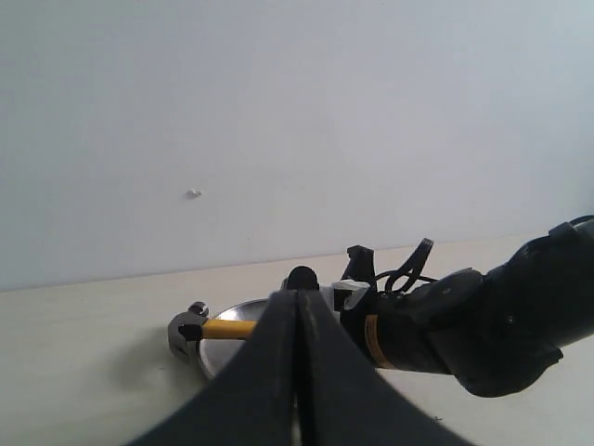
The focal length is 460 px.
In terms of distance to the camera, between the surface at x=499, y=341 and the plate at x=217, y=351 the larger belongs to the plate at x=217, y=351.
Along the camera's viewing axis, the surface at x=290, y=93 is 68.0 centimeters out.
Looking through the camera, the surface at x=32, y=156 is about 57.7 centimeters away.
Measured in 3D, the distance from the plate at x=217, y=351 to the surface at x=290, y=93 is 38.0 centimeters.
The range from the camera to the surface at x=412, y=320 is 32.0 centimeters.
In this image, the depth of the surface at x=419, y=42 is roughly 73.7 centimeters.
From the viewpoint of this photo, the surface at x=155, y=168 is 64.0 centimeters away.
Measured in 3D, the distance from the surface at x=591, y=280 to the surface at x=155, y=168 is 53.7 centimeters.
